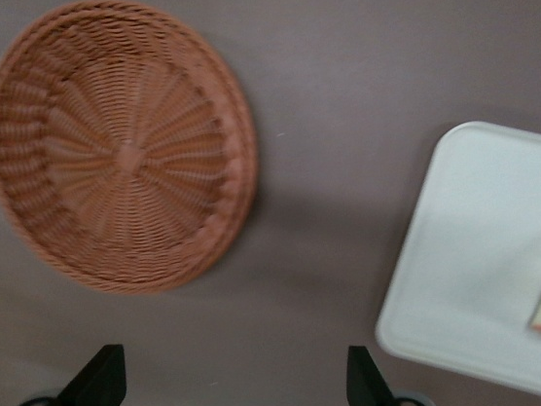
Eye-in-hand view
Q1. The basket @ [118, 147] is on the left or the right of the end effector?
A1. left

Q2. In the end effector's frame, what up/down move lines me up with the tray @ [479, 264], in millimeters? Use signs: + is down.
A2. 26

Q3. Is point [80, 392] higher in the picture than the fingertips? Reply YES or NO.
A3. NO

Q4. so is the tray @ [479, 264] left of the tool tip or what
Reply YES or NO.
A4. NO

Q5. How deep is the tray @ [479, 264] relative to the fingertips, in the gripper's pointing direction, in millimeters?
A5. 239

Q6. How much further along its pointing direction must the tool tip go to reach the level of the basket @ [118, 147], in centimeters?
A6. 27.8

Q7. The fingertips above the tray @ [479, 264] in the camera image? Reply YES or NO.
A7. NO

